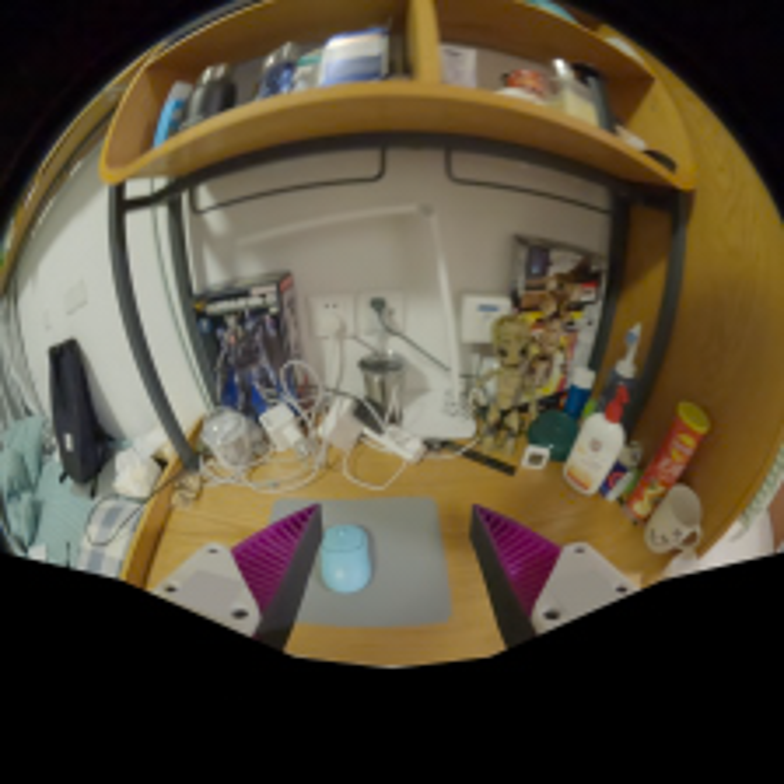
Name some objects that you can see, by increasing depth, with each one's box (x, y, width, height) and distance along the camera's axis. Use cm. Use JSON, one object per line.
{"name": "gray mat", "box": [273, 497, 179, 129], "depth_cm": 34.2}
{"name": "light blue cup", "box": [322, 525, 49, 70], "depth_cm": 36.1}
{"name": "white pump bottle", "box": [564, 385, 66, 112], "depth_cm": 38.2}
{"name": "model kit box", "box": [511, 238, 95, 172], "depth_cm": 47.1}
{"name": "clear plastic container", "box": [203, 410, 49, 59], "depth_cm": 48.4}
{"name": "model kit box", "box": [192, 273, 109, 143], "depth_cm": 49.8}
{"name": "white power strip", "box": [364, 424, 63, 38], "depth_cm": 51.7}
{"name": "metal cup", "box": [360, 354, 46, 70], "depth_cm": 54.1}

